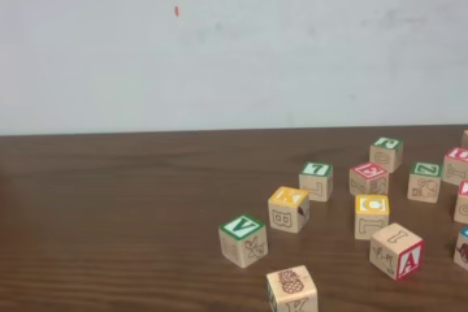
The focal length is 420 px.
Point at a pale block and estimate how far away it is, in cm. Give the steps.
Location: (289, 207)
Opposite edges: (288, 187), (288, 230)
Span in pixels = 230 − 187 = 43 px
Physical span ≈ 4.1 cm
Distance = focal length × physical span ÷ span in pixels = 420 × 4.1 ÷ 43 = 40.0 cm
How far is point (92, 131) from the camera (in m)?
0.655
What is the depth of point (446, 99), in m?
0.587
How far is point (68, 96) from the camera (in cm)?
62.5
